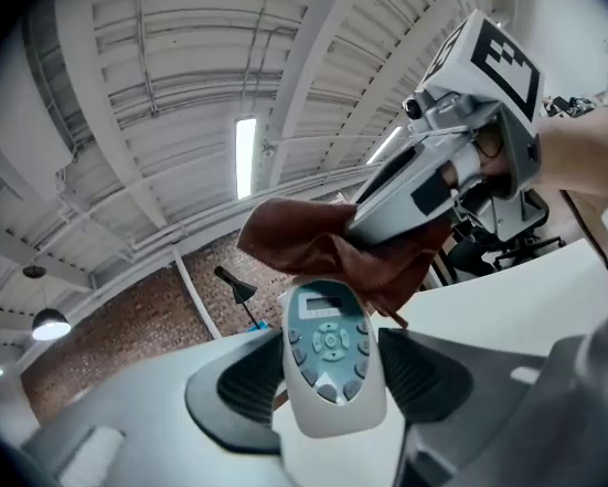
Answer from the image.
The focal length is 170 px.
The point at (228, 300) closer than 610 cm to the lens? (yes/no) Yes
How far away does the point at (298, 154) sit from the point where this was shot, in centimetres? 298.7 cm
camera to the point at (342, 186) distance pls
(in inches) 162.9 in
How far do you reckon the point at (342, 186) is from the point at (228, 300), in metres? 3.663 m
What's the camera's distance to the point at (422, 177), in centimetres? 6.7 cm
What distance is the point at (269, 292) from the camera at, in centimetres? 277.2 cm
